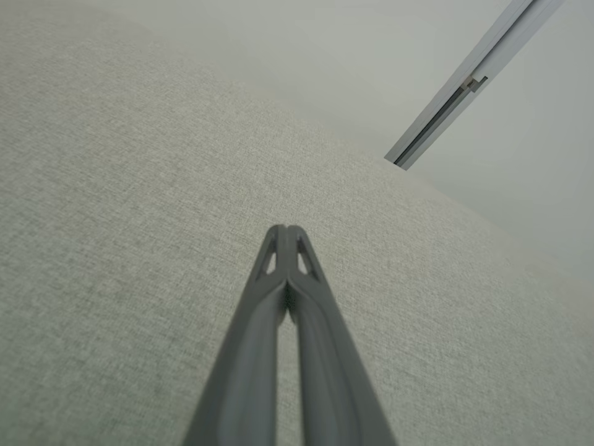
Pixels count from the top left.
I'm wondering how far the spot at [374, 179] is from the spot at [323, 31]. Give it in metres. 0.406 metres
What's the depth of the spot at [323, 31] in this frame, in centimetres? 57.8 centimetres
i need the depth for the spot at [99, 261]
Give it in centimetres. 14.2 centimetres
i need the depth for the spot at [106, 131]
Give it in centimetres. 19.8 centimetres
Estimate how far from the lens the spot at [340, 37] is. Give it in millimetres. 581 millimetres
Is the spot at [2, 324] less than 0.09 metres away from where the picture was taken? no
